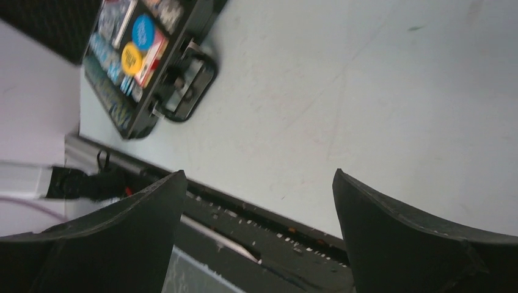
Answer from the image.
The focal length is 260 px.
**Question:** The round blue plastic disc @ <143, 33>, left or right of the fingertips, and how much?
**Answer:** Left by 18.1 cm.

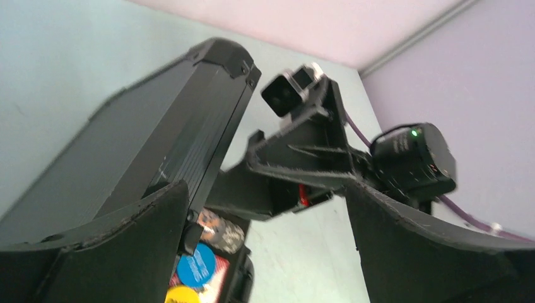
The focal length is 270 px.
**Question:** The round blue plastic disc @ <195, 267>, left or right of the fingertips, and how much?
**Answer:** Left by 8.6 cm.

